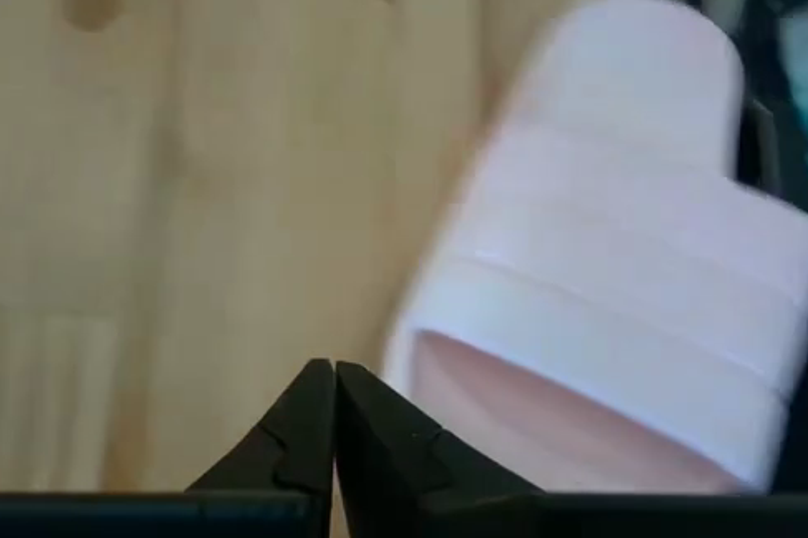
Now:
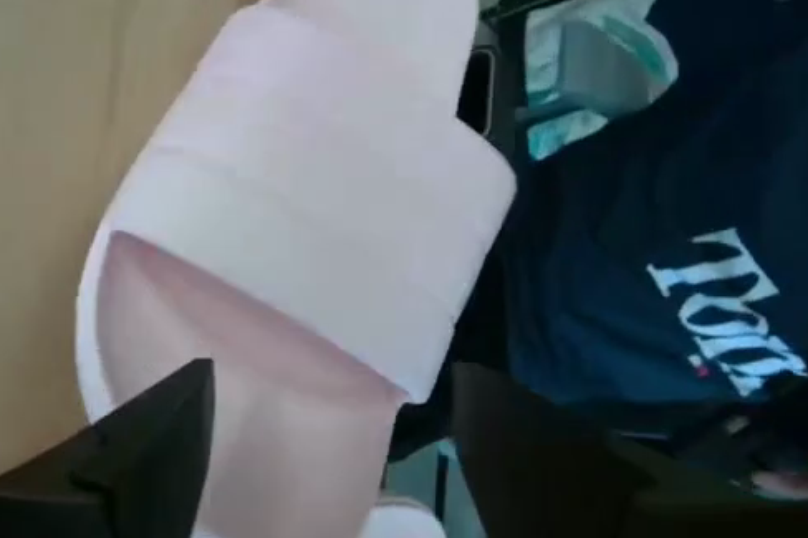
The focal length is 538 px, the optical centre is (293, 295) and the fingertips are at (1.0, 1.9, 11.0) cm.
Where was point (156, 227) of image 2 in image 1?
[454, 323]
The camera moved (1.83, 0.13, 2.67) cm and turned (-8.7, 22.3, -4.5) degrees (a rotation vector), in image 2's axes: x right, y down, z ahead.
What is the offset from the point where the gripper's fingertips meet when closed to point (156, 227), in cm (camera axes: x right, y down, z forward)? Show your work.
In image 1: (454, 323)
Lens distortion: small
Without the rotation = (454, 323) rotated by (8.7, -22.3, 4.5) degrees = (240, 245)
Shift in x = 240 - 156 = 84 px
Pixels from centre = 240 - 293 = -53 px
Depth = (focal length * move right - pixels from centre * move ahead) / shift = (538 * 1.83 - (-53) * 2.67) / 84 = (984.54 - (-141.51)) / 84 = 1126.05 / 84 = 13.4 cm
Right of the camera = (x - centre x) * depth / focal length = (156 - 293) * 13.4 / 538 = -3.4 cm
Down from the camera = (y - centre y) * depth / focal length = (227 - 295) * 13.4 / 538 = -1.7 cm
Offset = (right, down, depth) - fingertips = (-3.4, -1.7, 13.4) - (1.0, 1.9, 11.0) = (-4.4, -3.6, 2.4) cm
Between the fingers? no
